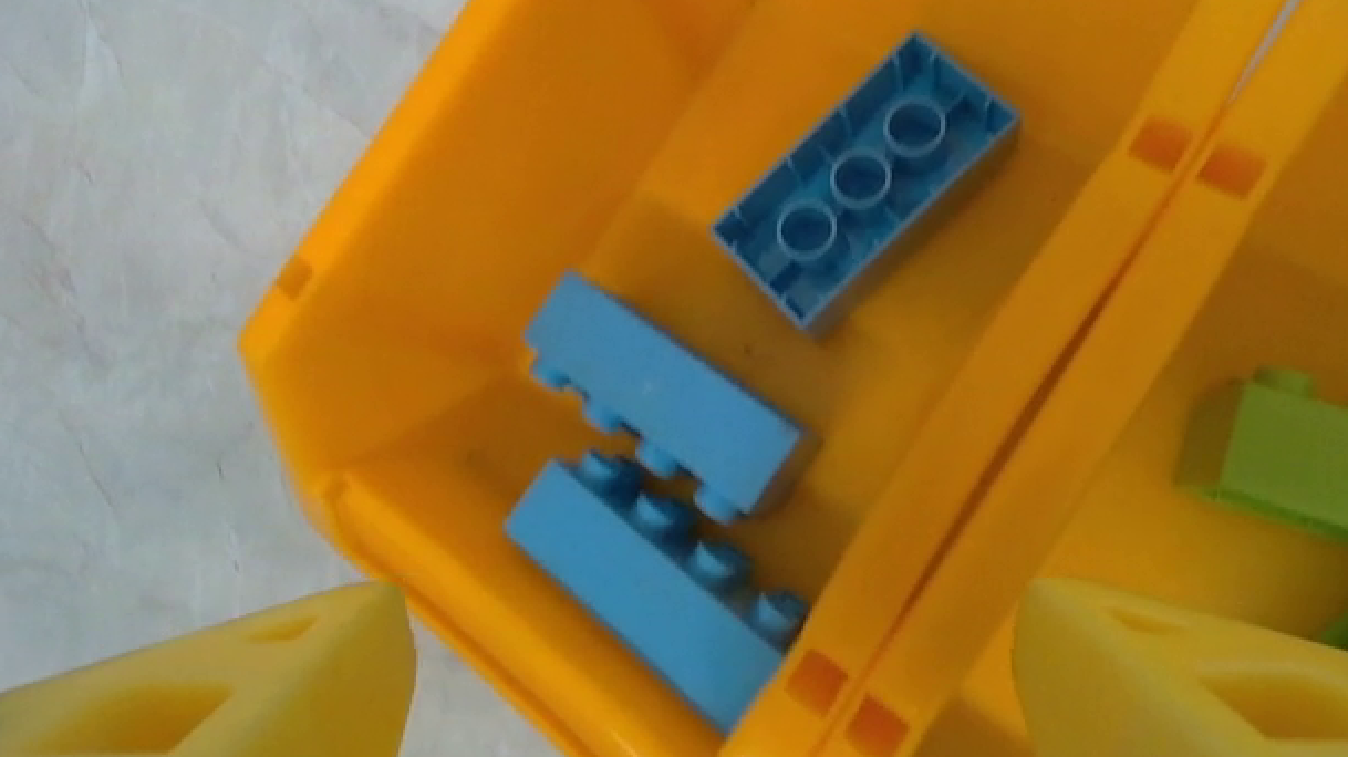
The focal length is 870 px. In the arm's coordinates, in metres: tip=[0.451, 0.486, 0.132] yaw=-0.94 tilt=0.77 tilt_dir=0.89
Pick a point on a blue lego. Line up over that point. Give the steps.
Blue lego: pixel (919, 129)
Going straight down, the gripper lands at: (826, 581)
Gap right in the picture ~ 0.028 m
Gap up in the picture ~ 0.095 m
Picture right, in the arm's axes = (cos(yaw), sin(yaw)) = (cos(-0.94), sin(-0.94)) = (0.590, -0.808)
Picture up, in the arm's axes = (-sin(yaw), cos(yaw)) = (0.808, 0.590)
Move = gap right * picture right + gap up * picture up = 0.028 * (0.590, -0.808) + 0.095 * (0.808, 0.590) = (0.093, 0.033) m
Target = tip + move = (0.451, 0.486) + (0.093, 0.033) = (0.544, 0.519) m
Distance to move = sqrt(0.093**2 + 0.033**2) = 0.099 m
Lined up before the move (within 0.02 m)? 0.099 >= 0.02, so no
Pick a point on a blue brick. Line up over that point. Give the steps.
Blue brick: pixel (645, 384)
Going straight down, the gripper lands at: (826, 581)
Gap right in the picture ~ -0.031 m
Gap up in the picture ~ 0.040 m
Picture right, in the arm's axes = (cos(yaw), sin(yaw)) = (cos(-0.94), sin(-0.94)) = (0.590, -0.808)
Picture up, in the arm's axes = (-sin(yaw), cos(yaw)) = (0.808, 0.590)
Move = gap right * picture right + gap up * picture up = -0.031 * (0.590, -0.808) + 0.040 * (0.808, 0.590) = (0.014, 0.049) m
Target = tip + move = (0.451, 0.486) + (0.014, 0.049) = (0.465, 0.535) m
Distance to move = sqrt(0.014**2 + 0.049**2) = 0.051 m
Lined up before the move (within 0.02 m)? 0.051 >= 0.02, so no
